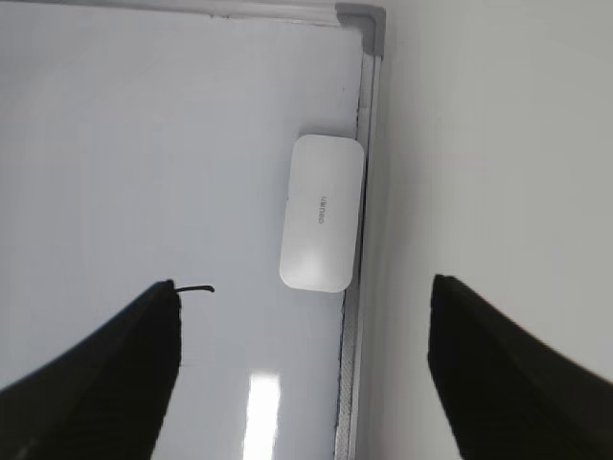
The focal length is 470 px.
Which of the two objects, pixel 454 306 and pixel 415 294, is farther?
pixel 415 294

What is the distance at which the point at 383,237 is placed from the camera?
0.41 metres

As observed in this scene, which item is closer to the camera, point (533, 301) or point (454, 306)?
point (454, 306)

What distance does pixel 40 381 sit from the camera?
7.5 centimetres

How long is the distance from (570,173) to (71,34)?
475mm

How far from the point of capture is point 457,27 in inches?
17.39

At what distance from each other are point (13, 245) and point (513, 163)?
17.61 inches

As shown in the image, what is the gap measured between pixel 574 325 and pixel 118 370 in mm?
414

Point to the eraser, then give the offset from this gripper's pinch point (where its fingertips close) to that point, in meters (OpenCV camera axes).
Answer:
[323, 214], offset (0.014, -0.024, 0.290)

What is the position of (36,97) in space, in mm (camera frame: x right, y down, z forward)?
(-250, -106, 436)

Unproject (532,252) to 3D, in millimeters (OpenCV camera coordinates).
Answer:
(193, 35, 410)

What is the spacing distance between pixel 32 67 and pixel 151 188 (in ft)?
0.54

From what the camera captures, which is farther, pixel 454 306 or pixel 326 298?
pixel 326 298

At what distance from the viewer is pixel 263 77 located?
434mm

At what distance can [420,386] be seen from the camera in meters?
0.40

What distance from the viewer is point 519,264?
0.41 m

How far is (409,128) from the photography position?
427 millimetres

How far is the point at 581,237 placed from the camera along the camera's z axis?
411 mm
